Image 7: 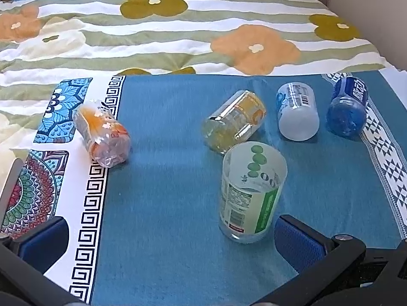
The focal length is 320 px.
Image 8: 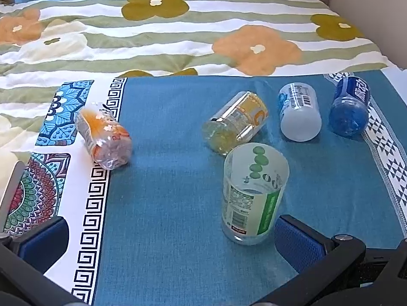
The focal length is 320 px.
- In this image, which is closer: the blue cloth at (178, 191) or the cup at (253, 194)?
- The cup.
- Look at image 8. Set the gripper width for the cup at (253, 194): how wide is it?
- 5.9cm.
